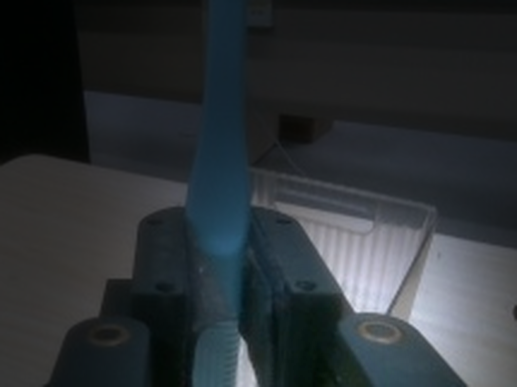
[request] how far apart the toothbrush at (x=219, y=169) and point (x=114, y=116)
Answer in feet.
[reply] 9.0
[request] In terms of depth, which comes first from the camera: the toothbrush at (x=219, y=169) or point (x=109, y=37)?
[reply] toothbrush at (x=219, y=169)
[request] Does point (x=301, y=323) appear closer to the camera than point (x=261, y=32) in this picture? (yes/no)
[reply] Yes.
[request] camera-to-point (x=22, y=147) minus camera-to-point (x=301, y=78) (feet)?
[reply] -0.7
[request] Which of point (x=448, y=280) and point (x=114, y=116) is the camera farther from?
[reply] point (x=114, y=116)
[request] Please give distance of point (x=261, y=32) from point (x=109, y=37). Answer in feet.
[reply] 1.8
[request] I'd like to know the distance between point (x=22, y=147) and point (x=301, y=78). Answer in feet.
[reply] 2.8
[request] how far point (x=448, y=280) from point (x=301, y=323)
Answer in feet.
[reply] 1.2
